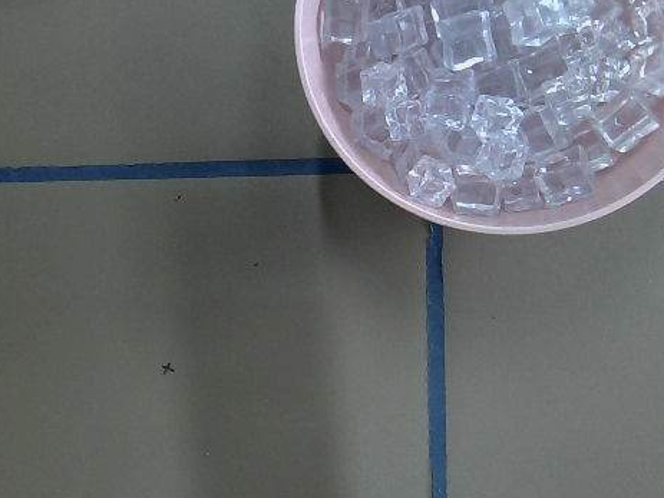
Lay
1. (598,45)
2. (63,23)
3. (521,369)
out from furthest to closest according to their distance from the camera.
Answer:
(63,23)
(521,369)
(598,45)

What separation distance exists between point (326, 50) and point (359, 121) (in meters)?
0.040

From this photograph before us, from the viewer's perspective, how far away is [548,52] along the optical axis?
1.119 feet

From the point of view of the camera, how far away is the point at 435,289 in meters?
0.408

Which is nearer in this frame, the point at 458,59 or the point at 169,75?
the point at 458,59

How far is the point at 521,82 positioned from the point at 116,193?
0.255 meters

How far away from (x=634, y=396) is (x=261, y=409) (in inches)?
8.82

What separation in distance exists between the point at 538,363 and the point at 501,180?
0.402ft

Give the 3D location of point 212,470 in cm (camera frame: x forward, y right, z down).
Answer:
(41.5, -7.5, 13.9)

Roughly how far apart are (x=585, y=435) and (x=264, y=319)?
20.5 cm

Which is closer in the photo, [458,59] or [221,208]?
[458,59]

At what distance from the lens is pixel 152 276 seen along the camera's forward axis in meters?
0.421

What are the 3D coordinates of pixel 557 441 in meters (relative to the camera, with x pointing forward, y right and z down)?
(0.400, 0.134, 0.115)

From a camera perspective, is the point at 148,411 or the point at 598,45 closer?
the point at 598,45

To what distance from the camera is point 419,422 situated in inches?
15.99

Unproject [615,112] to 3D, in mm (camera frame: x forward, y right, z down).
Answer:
(343, 145, -70)

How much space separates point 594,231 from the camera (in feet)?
1.318

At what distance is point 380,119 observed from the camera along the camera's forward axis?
1.157 ft

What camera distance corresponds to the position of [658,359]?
0.397 metres

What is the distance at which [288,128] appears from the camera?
41.8 centimetres

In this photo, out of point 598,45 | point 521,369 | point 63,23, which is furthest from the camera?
point 63,23

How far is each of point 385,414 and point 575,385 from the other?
0.115m

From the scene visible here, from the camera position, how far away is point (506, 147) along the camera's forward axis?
0.345m
